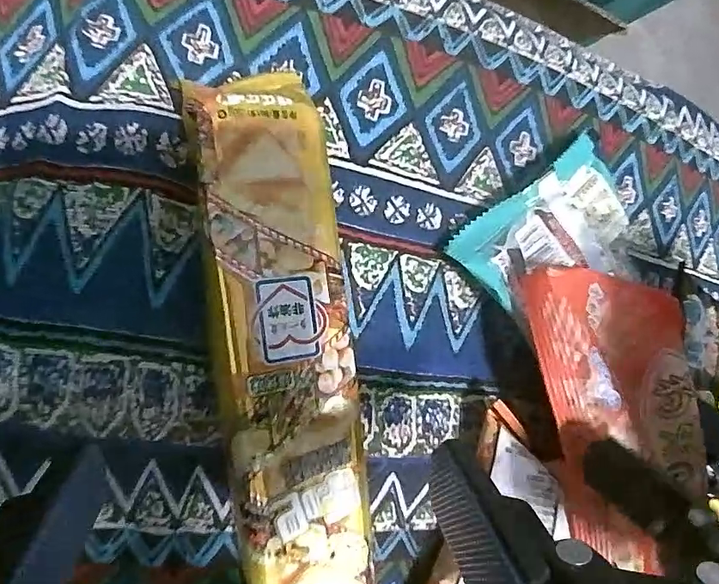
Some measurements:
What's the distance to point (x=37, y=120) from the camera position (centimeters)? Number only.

14.3

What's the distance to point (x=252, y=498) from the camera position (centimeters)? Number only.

13.9

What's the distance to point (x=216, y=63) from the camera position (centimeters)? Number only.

16.8

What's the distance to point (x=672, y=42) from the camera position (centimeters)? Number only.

94.3

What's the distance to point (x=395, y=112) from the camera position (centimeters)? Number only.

20.2

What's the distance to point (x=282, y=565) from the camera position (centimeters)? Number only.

14.0

